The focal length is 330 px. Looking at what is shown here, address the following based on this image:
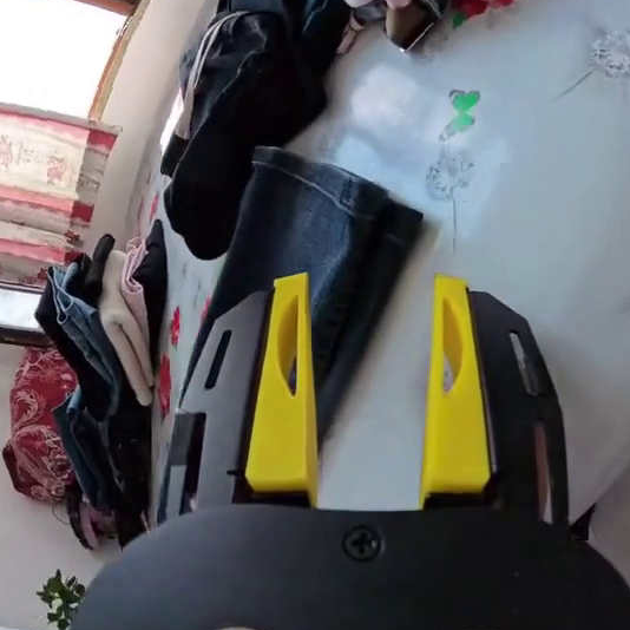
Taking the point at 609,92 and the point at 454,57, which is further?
the point at 454,57

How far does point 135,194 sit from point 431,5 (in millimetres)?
2049

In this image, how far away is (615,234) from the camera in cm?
10.7

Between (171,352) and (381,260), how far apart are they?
653 mm

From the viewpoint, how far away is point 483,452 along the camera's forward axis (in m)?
0.062

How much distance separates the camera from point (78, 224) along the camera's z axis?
166.8 centimetres

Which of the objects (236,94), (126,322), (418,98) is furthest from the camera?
(126,322)

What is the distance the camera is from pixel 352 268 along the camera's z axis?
20.7 cm

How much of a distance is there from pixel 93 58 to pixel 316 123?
7.006ft

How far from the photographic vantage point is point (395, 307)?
212 millimetres

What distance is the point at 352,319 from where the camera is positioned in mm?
220

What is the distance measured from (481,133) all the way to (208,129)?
11.51 inches

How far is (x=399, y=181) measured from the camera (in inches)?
8.67

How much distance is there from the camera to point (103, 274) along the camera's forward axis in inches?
29.50

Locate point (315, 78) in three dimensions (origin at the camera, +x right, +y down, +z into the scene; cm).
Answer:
(-0.5, -24.3, 28.9)

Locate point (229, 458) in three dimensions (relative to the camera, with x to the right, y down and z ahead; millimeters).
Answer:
(-19, 31, 68)

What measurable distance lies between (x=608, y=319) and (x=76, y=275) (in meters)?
0.995

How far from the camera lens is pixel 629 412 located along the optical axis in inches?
3.93

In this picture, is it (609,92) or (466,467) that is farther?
(609,92)

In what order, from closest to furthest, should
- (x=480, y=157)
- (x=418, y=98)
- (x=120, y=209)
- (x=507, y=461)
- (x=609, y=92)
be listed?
(x=507, y=461) → (x=609, y=92) → (x=480, y=157) → (x=418, y=98) → (x=120, y=209)

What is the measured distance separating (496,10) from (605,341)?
0.241 metres

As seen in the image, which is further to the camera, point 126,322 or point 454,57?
point 126,322

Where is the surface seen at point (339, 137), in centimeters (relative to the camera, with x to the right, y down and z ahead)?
(2.0, -16.7, 28.3)
